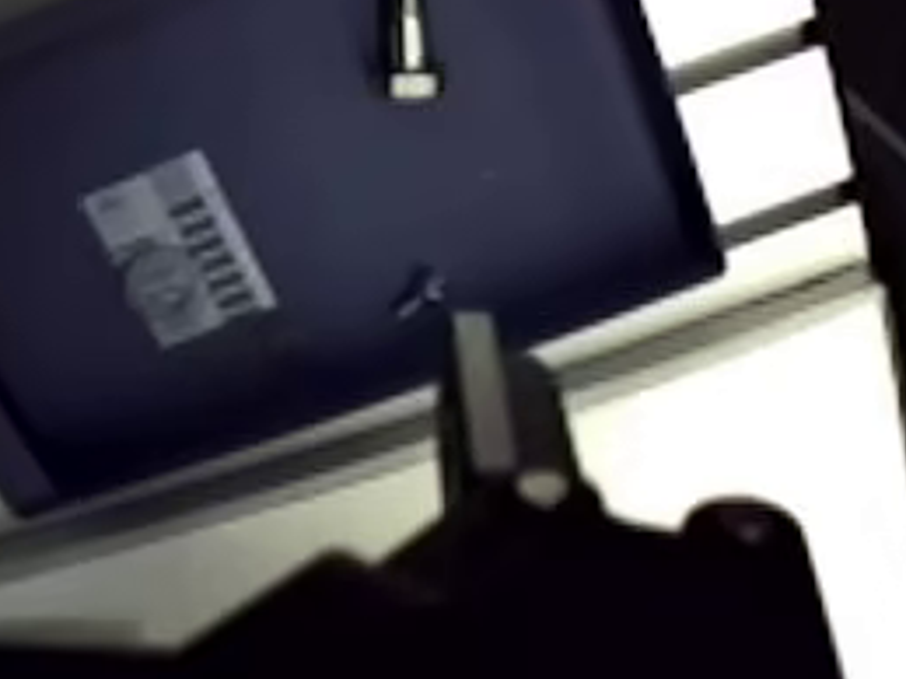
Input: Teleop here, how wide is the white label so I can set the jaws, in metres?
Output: 0.035 metres
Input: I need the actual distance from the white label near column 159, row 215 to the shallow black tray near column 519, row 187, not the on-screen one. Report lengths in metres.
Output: 0.095 metres
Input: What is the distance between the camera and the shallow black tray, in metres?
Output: 0.351 metres
